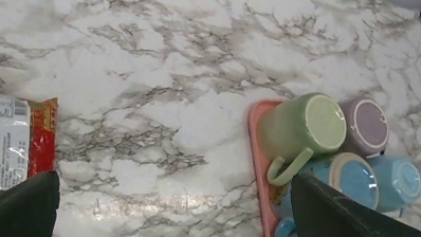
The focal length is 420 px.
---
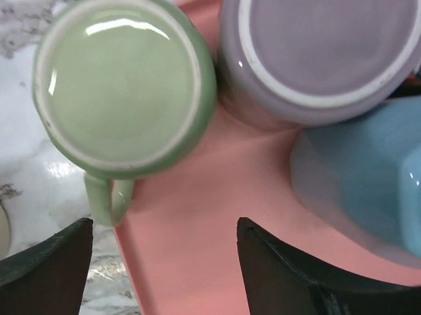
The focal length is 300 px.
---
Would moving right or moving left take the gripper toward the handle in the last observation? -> left
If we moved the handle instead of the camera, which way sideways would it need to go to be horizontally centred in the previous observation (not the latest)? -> left
